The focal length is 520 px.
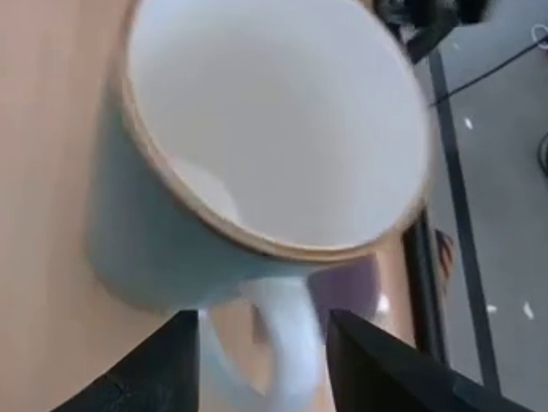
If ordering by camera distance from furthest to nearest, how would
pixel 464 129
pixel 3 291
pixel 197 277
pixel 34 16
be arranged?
1. pixel 464 129
2. pixel 34 16
3. pixel 3 291
4. pixel 197 277

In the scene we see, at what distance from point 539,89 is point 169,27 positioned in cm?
248.0

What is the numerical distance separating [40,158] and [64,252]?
44 millimetres

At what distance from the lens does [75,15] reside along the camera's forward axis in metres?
0.258

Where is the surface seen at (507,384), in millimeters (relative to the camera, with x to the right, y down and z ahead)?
(707, 545, 1626)

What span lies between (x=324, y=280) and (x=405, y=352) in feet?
0.978

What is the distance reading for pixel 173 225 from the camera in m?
0.135

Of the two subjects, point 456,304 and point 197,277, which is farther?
point 456,304

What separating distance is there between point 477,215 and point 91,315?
5.903 feet

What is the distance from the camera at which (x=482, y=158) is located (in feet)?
6.450

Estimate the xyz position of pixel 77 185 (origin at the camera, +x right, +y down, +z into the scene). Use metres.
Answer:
(-0.088, -0.009, 0.225)

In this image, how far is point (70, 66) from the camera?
0.246 metres

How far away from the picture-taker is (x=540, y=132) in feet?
7.212

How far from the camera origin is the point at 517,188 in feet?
6.555

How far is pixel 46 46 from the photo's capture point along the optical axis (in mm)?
244

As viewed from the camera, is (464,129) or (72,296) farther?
(464,129)

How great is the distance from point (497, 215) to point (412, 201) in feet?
6.189

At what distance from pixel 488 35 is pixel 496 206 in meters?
0.806

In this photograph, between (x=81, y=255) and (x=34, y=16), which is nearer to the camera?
(x=81, y=255)

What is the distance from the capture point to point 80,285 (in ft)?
0.686

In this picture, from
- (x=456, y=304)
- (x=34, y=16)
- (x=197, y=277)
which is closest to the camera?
(x=197, y=277)

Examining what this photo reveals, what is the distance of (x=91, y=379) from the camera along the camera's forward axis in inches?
7.76

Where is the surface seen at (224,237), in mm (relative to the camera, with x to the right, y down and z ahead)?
(-13, 8, 128)
